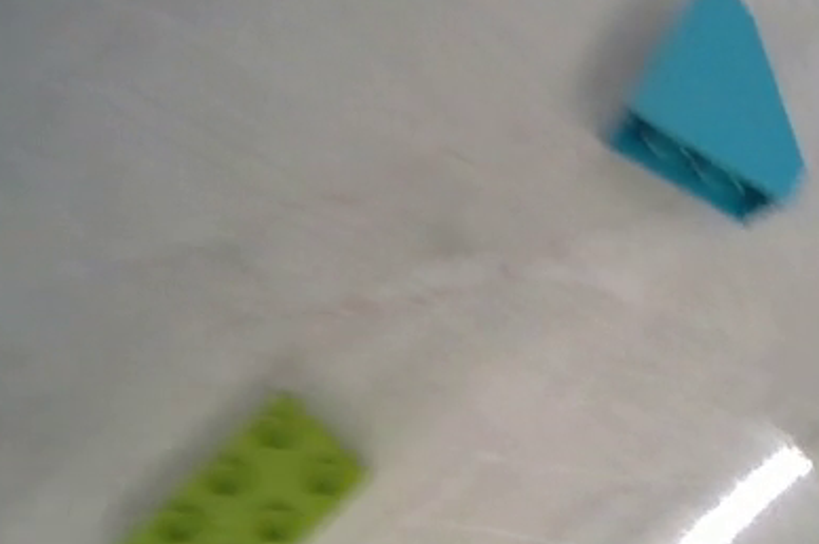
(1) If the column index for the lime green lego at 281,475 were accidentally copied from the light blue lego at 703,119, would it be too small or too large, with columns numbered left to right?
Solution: too large
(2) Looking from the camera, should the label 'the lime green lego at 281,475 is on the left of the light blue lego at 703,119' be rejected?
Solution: no
